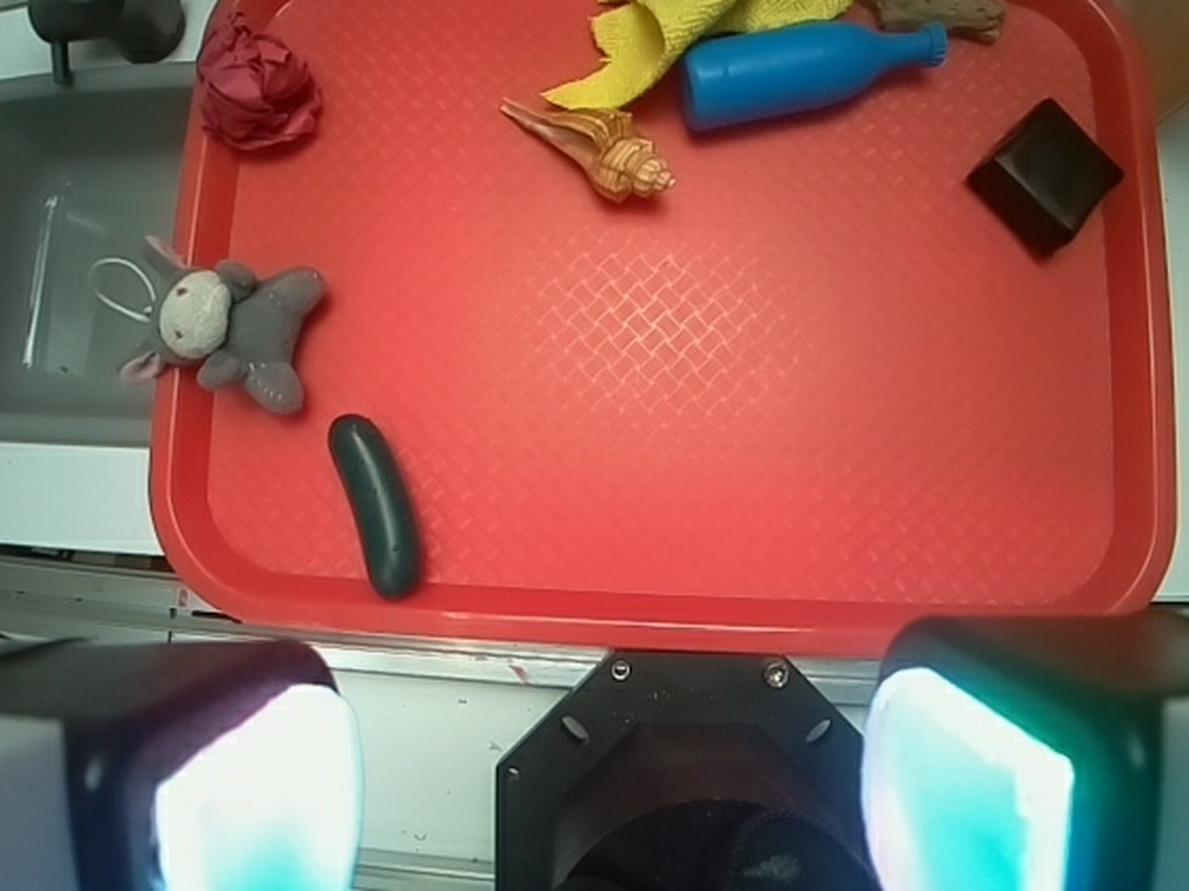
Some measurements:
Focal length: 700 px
<question>Please tell me the depth of the tan spiral seashell as seen from the camera. Give it in inches. Reply in plain English.</question>
<answer>That's 11.2 inches.</answer>
<question>Determine the physical width of the small matte black box. Give it in inches. Reply in plain English.</question>
<answer>Something like 1.9 inches.</answer>
<question>Say how far the blue plastic bottle at pixel (793, 72) is from the small grey plush mouse at pixel (231, 328). Give it in inches. Reply in plain English.</question>
<answer>Close to 10.0 inches.</answer>
<question>Any idea how far the sink at pixel (34, 231) is from the red plastic tray at pixel (668, 465)? Give it in inches. Reply in plain English.</question>
<answer>My estimate is 13.2 inches.</answer>
